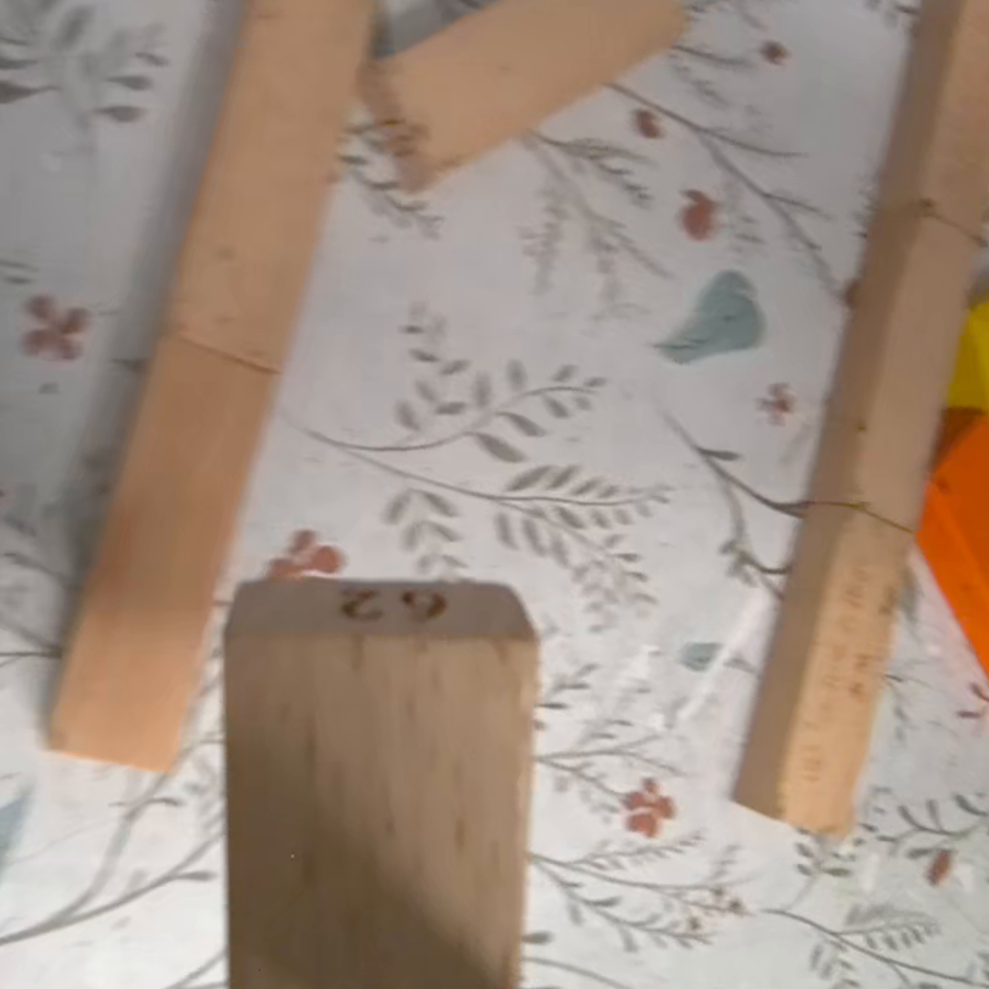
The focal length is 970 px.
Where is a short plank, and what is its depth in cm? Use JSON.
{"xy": [807, 743], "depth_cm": 23.4}
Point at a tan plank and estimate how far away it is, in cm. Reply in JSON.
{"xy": [595, 19], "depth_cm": 21.2}
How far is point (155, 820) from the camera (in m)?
0.194
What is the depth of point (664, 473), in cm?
23.5
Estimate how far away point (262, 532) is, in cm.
20.1
